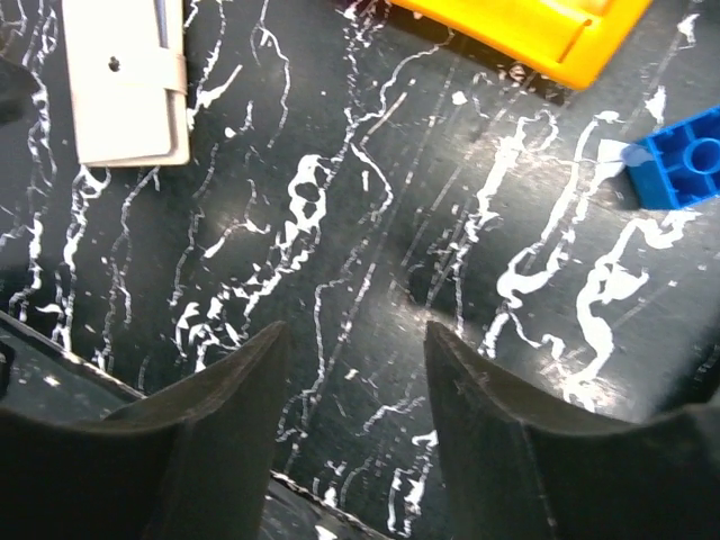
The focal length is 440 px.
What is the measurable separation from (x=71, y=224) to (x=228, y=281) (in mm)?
133

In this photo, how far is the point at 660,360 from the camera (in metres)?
0.217

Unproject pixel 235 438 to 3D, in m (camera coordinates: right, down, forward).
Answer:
(-0.023, 0.031, 0.082)

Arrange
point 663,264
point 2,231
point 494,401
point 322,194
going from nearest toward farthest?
1. point 494,401
2. point 663,264
3. point 322,194
4. point 2,231

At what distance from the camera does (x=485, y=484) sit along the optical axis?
0.074 metres

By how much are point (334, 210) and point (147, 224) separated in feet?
0.437

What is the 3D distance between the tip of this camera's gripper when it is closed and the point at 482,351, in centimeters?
11.7

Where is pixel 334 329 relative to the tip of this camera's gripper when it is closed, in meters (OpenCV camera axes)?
(-0.014, 0.013, 0.116)

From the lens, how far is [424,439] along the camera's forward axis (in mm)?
259

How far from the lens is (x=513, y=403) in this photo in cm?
8.1

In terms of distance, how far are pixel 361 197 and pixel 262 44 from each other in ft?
0.349

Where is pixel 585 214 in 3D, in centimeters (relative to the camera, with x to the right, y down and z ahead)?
(11.2, -3.0, 21.8)

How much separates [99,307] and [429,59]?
27.6 cm

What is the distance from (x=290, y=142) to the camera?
0.843 feet

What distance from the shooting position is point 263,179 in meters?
0.265

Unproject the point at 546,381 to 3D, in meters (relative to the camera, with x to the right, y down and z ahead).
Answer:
(0.099, 0.057, 0.235)

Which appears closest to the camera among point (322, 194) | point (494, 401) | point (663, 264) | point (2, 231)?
point (494, 401)

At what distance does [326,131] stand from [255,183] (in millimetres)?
54

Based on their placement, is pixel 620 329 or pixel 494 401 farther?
pixel 620 329

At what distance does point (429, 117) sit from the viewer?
233 mm

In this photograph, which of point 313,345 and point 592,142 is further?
point 313,345

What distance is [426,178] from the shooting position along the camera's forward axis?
23.8 centimetres

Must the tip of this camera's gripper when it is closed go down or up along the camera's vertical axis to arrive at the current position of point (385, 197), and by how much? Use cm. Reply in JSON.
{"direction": "up", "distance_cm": 6.3}

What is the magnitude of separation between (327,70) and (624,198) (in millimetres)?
169

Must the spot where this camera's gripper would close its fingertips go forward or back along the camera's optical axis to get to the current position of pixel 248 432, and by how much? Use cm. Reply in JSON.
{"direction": "back", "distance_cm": 5.8}

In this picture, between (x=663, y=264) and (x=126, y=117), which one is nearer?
(x=663, y=264)

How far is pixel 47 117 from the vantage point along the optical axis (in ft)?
1.001
